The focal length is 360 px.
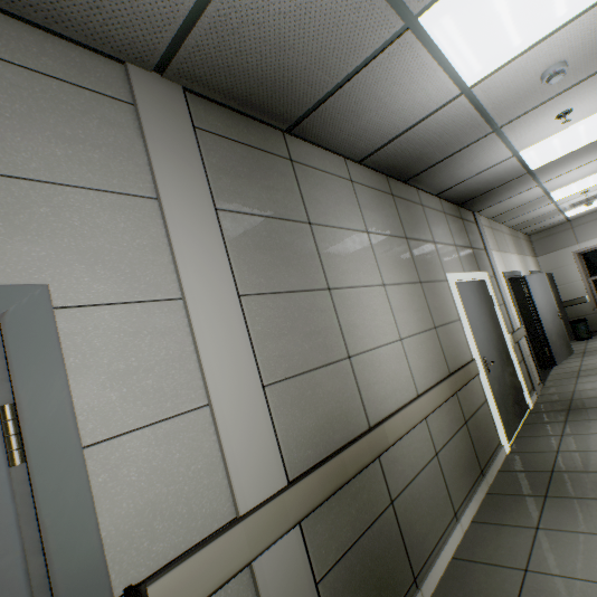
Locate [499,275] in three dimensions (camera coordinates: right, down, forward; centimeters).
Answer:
(351, -38, 636)

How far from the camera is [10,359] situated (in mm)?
1077

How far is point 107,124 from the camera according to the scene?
5.33 feet

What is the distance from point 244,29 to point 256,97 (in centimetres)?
46

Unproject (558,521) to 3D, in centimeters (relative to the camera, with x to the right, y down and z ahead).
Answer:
(195, 168, 262)

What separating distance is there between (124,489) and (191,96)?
200cm

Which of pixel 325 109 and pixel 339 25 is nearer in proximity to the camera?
pixel 339 25

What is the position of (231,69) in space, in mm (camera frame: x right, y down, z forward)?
(-360, -1221, 1993)

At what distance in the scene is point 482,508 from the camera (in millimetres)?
3068

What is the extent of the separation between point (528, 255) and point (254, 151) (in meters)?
9.88

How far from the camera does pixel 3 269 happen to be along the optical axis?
3.82 ft

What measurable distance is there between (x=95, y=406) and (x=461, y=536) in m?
2.92

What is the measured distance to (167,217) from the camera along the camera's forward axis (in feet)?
5.43

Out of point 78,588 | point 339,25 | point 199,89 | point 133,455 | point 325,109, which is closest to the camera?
point 78,588

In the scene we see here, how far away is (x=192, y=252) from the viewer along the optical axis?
5.58 ft

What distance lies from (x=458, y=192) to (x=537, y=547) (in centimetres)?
422

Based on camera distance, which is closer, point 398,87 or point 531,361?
point 398,87

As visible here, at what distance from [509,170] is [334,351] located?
406 cm

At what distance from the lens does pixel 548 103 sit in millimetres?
3358

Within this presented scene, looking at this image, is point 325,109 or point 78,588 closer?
point 78,588

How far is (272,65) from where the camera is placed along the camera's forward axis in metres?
2.04

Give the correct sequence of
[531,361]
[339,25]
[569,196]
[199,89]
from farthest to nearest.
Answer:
[569,196] > [531,361] > [199,89] > [339,25]

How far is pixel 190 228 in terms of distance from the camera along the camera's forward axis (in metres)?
1.73
